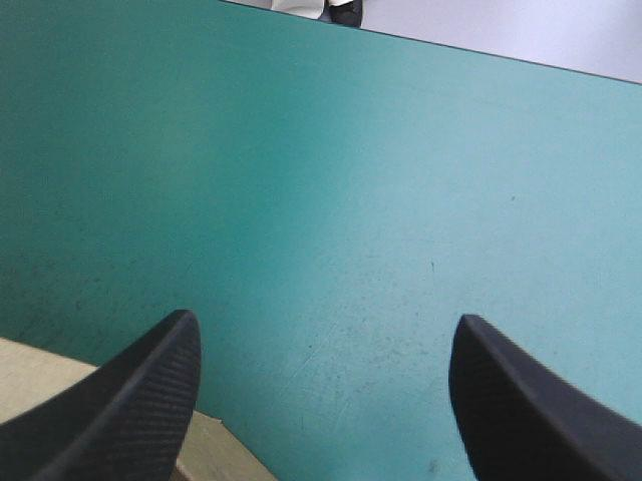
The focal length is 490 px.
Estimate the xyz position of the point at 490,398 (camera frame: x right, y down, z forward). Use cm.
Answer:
(3.3, 3.6, 9.8)

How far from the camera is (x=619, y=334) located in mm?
364

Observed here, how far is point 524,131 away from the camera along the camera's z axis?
0.432m

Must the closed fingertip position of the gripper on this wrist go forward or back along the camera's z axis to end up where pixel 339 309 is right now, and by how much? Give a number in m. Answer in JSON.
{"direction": "forward", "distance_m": 0.275}

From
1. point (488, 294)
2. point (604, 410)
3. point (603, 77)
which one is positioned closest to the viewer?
point (604, 410)

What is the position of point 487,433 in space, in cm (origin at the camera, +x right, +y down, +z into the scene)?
(3.3, 4.3, 10.0)

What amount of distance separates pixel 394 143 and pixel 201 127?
0.186 m

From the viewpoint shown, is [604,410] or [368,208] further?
[368,208]

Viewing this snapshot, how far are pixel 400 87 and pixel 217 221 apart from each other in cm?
21.0

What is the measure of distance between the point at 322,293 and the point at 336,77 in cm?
21.1

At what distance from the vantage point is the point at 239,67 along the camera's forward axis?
499 mm

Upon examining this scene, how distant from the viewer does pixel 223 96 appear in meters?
0.489

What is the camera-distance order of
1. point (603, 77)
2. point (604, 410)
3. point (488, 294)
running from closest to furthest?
point (604, 410) < point (488, 294) < point (603, 77)

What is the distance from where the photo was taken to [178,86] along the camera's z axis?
501 mm

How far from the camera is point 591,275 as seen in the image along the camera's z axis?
15.03 inches

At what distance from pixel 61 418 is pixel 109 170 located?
17.31 inches

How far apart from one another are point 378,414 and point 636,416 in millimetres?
177

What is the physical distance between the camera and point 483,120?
0.441 metres

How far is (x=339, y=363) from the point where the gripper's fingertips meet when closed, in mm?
273

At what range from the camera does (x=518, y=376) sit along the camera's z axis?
0.090m

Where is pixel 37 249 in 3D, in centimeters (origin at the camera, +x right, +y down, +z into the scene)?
(-25.6, 2.9, 45.5)

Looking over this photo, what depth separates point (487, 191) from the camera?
0.417 m

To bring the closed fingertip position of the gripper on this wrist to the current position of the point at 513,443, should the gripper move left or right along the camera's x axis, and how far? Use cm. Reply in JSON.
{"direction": "right", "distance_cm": 3.3}

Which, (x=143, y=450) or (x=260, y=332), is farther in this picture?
(x=260, y=332)

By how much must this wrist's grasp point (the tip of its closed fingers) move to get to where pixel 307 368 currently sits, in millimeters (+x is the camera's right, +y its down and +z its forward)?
(-11, 85, 262)

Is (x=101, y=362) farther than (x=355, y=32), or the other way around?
(x=355, y=32)

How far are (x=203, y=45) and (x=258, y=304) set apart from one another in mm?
280
